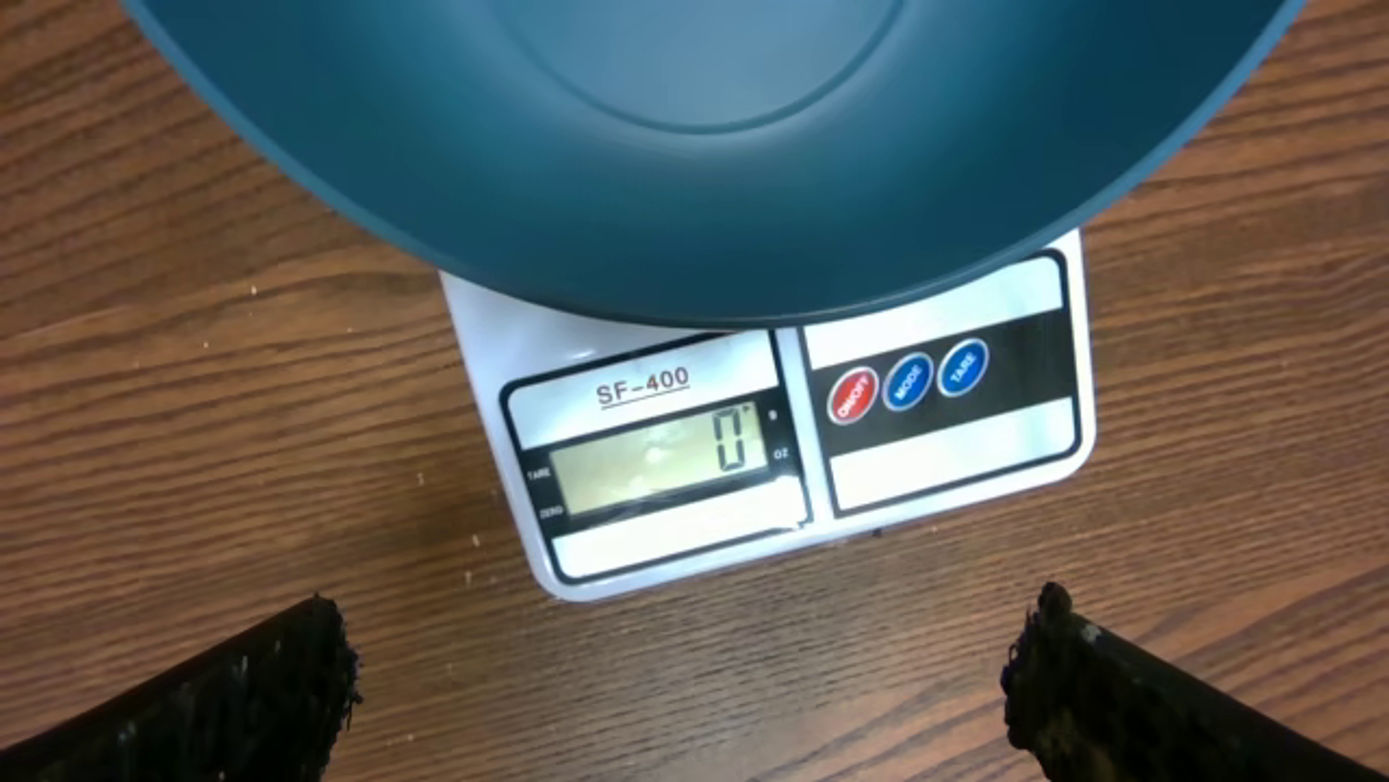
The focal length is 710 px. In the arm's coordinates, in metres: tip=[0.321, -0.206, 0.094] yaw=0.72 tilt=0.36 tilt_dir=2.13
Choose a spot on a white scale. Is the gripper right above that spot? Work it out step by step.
White scale: at (706, 448)
Where the gripper would land: (673, 493)
Error right in the image ≈ 0.008 m
Error up in the image ≈ 0.012 m
Image right, in the arm's axes = (cos(yaw), sin(yaw)) = (cos(0.72), sin(0.72)) = (0.752, 0.659)
Image up, in the arm's axes = (-sin(yaw), cos(yaw)) = (-0.659, 0.752)
Move = error right × image right + error up × image up = 0.008 × (0.752, 0.659) + 0.012 × (-0.659, 0.752) = (-0.002, 0.014) m
Target = tip + move = (0.321, -0.206) + (-0.002, 0.014) = (0.319, -0.192) m
Distance to move = √((-0.002)² + 0.014²) = 0.014 m
Lined up (within 0.02 m)? 0.014 < 0.02, so yes
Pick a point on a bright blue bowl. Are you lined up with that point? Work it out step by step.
Bright blue bowl: at (663, 161)
Where the gripper would land: (673, 493)
Error right in the image ≈ -0.004 m
Error up in the image ≈ 0.076 m
Image right, in the arm's axes = (cos(yaw), sin(yaw)) = (cos(0.72), sin(0.72)) = (0.752, 0.659)
Image up, in the arm's axes = (-sin(yaw), cos(yaw)) = (-0.659, 0.752)
Move = error right × image right + error up × image up = -0.004 × (0.752, 0.659) + 0.076 × (-0.659, 0.752) = (-0.053, 0.055) m
Target = tip + move = (0.321, -0.206) + (-0.053, 0.055) = (0.268, -0.151) m
Distance to move = √((-0.053)² + 0.055²) = 0.076 m
Lined up (within 0.02 m)? 0.076 ≥ 0.02, so no
